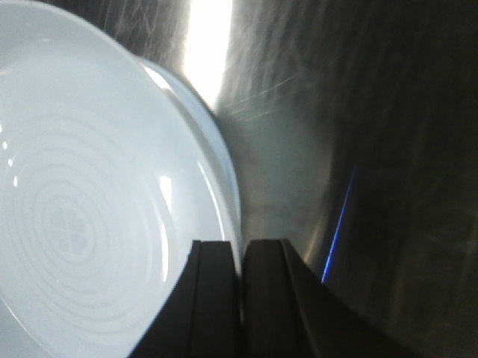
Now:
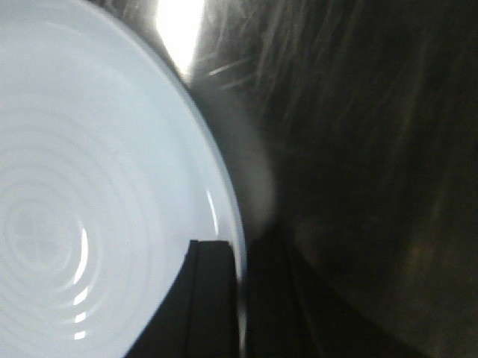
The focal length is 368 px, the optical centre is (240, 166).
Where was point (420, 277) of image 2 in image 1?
[322, 234]
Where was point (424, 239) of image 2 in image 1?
[323, 210]
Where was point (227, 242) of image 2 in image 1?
moved
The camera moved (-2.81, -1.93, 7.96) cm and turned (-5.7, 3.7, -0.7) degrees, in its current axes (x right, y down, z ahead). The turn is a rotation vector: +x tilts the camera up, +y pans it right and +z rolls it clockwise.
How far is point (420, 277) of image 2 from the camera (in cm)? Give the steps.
Match in image 1: (322, 234)
Lens distortion: small
With the camera's turn undone = (322, 234) rotated by (5.7, -3.7, 0.7) degrees = (296, 197)
Parallax in x = 296 - 420 = -124 px
Pixels from centre = 296 - 240 = 56 px
Depth = (focal length * move right - pixels from centre * move ahead) / parallax = (368 * (-2.81) - 56 * 7.96) / (-124) = (-1034.08 - 445.76) / (-124) = -1479.84 / (-124) = 11.9 cm
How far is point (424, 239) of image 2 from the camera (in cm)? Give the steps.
Match in image 1: (323, 210)
Lens distortion: small
With the camera's turn undone = (323, 210) rotated by (5.7, -3.7, 0.7) degrees = (298, 174)
Parallax in x = 298 - 424 = -126 px
Pixels from centre = 298 - 240 = 58 px
Depth = (focal length * move right - pixels from centre * move ahead) / parallax = (368 * (-2.81) - 58 * 7.96) / (-126) = (-1034.08 - 461.68) / (-126) = -1495.76 / (-126) = 11.9 cm
